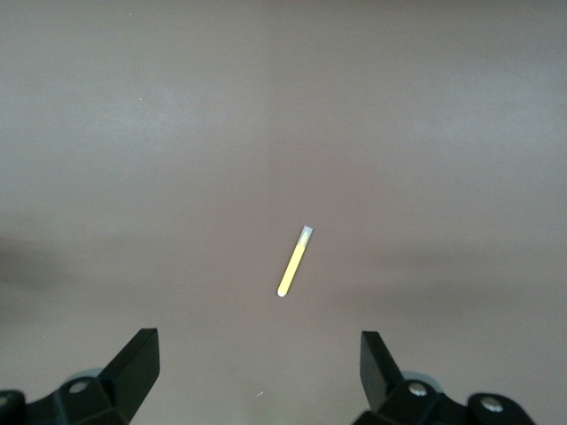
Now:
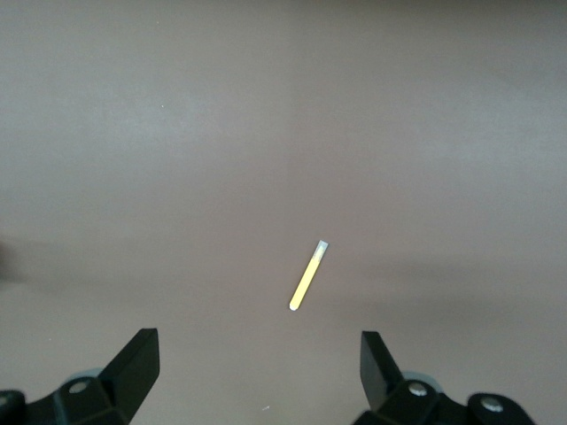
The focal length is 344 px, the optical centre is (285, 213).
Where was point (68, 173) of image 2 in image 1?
[51, 170]
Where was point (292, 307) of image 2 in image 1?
[281, 293]
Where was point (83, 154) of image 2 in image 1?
[64, 151]
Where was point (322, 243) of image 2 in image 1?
[306, 228]
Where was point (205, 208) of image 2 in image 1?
[188, 199]
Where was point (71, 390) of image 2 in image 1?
on the gripper
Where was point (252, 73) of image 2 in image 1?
[228, 61]
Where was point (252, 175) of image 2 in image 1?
[233, 164]
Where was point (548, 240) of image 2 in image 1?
[533, 215]
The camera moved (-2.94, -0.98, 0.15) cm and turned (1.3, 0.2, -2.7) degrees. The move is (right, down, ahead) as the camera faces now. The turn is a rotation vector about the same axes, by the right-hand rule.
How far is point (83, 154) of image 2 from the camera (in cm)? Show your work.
Match in image 1: (64, 151)
Lens distortion: small
With the camera's turn undone = (64, 151) rotated by (-1.3, -0.2, 2.7) degrees = (66, 149)
Parallax in x = 66 − 83 = -17 px
Pixels from centre = 66 − 285 = -219 px
Depth = (focal length × move right − pixels from centre × move ahead) ÷ parallax = (344 × (-2.94) − (-219) × 0.15) ÷ (-17) = (-1011.36 − (-32.85)) ÷ (-17) = -978.51 ÷ (-17) = 57.6 cm
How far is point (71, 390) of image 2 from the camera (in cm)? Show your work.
Match in image 1: it moves with the camera, so can't triangulate
Depth ≈ 10.3 cm
